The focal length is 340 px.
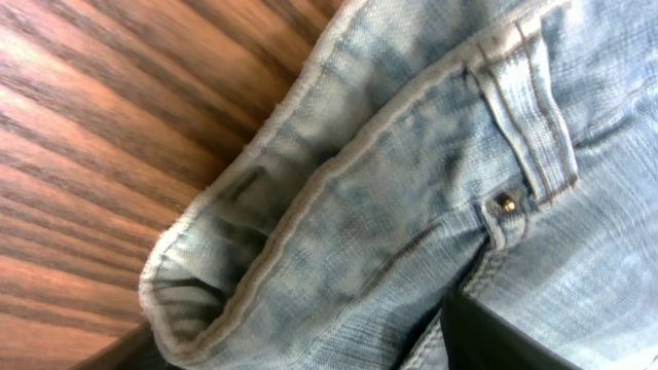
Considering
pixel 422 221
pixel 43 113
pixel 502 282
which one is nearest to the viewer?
pixel 43 113

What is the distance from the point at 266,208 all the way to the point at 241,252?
14mm

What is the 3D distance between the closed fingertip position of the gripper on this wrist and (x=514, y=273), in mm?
65

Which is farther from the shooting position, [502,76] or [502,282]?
[502,282]

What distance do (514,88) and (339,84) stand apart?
4.1 cm

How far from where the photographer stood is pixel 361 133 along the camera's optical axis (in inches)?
2.86

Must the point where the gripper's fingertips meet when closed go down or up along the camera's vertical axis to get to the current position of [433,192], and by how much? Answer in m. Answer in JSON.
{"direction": "up", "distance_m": 0.032}

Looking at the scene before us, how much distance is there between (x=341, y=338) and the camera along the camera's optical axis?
0.336 ft

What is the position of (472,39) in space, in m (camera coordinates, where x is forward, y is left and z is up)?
(0.068, -0.029, 0.030)

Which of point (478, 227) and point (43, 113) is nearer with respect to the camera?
point (43, 113)

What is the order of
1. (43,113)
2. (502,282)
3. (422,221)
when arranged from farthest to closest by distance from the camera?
(502,282), (422,221), (43,113)

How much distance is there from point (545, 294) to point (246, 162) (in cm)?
11.9

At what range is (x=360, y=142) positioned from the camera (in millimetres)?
73

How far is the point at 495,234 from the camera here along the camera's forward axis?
0.321ft

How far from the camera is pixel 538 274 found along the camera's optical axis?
0.115 metres

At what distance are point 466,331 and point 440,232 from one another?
0.083 feet

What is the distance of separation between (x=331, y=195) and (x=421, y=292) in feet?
0.152

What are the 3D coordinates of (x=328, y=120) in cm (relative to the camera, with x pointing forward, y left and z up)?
(7.0, 0.0, 1.4)

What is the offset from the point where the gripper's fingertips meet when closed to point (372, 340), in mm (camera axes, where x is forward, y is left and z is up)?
(13, -15, -17)

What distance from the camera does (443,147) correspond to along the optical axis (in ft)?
0.258

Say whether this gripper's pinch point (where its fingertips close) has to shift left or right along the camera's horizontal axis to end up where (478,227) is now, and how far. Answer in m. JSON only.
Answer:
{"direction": "right", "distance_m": 0.043}

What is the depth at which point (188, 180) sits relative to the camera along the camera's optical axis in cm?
7.3

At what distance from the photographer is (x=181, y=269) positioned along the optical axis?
0.080m

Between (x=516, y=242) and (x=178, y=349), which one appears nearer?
(x=178, y=349)

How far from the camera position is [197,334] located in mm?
82

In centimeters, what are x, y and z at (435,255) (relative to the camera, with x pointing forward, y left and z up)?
(9.3, -2.9, -2.0)

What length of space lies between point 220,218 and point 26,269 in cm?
4.6
